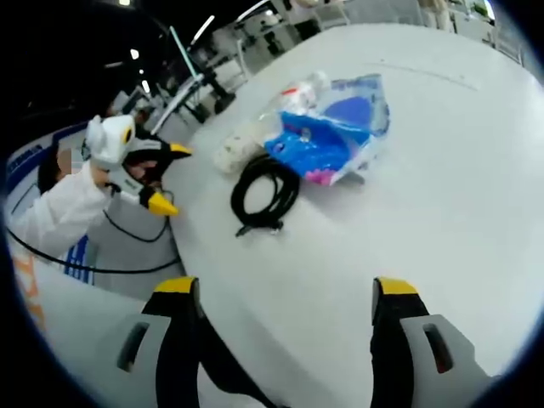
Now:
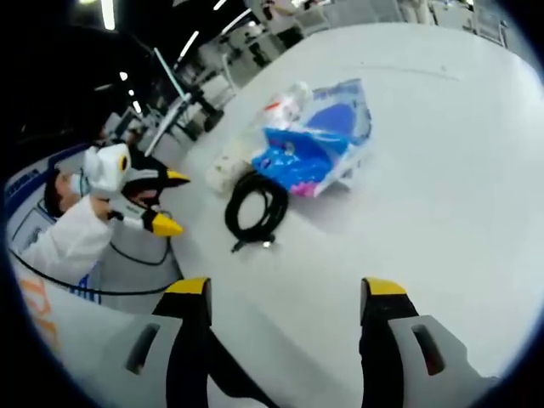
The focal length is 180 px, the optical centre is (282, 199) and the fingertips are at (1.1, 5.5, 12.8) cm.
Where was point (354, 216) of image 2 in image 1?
[365, 209]
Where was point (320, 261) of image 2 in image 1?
[328, 252]
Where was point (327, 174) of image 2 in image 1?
[345, 163]
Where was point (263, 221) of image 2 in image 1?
[272, 207]
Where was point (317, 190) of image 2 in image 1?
[333, 179]
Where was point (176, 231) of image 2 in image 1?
[171, 212]
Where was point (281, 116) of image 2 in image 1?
[298, 102]
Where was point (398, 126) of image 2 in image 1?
[414, 125]
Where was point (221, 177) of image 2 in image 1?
[230, 158]
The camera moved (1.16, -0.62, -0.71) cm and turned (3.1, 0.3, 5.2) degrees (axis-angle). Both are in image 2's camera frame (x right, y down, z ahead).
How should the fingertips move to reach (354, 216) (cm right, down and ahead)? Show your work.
Match in image 1: (365, 209)
Lens distortion: too large to triangulate
Depth ≈ 17.8 cm
Right of the camera ≈ 7.5 cm
Down from the camera ≈ 1.8 cm
Offset = (right, down, depth) − fingertips = (7.5, 1.8, 17.8) − (1.1, 5.5, 12.8) = (6.4, -3.7, 5.0) cm
Would closing now pinch that exact spot? no
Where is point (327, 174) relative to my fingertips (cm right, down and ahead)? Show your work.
Match in image 1: (345, 163)
Lens distortion: too large to triangulate
Depth ≈ 16.0 cm
Right of the camera = (x − centre x) × depth / focal length = (327 − 282) × 16.0 / 180 = 4.0 cm
Down from the camera = (y − centre y) × depth / focal length = (174 − 199) × 16.0 / 180 = -2.2 cm
Offset = (right, down, depth) − fingertips = (4.0, -2.2, 16.0) − (1.1, 5.5, 12.8) = (2.9, -7.7, 3.2) cm
Would closing now pinch that exact spot? no
